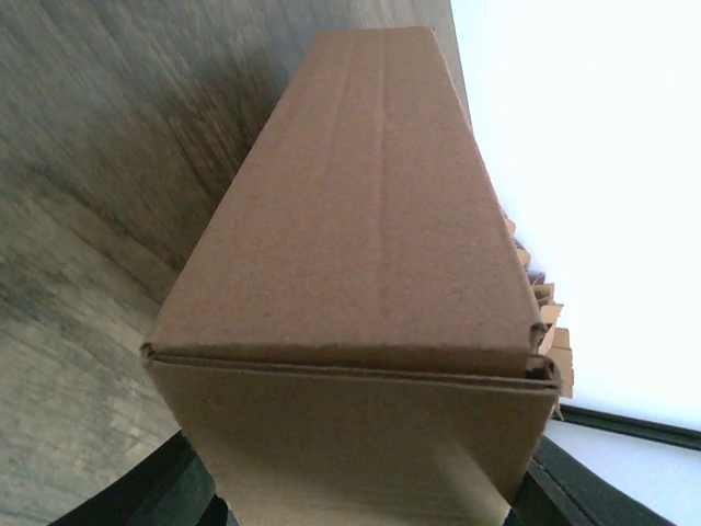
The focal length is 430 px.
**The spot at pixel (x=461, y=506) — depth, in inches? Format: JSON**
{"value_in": 2.8}

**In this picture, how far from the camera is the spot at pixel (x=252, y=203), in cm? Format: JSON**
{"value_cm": 7.7}

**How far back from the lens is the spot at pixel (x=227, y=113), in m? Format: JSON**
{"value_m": 0.172}

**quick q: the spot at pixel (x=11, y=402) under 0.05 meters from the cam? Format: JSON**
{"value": false}

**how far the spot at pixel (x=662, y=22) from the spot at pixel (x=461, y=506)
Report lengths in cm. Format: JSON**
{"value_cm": 46.4}

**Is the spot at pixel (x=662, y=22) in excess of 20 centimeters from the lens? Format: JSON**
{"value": true}

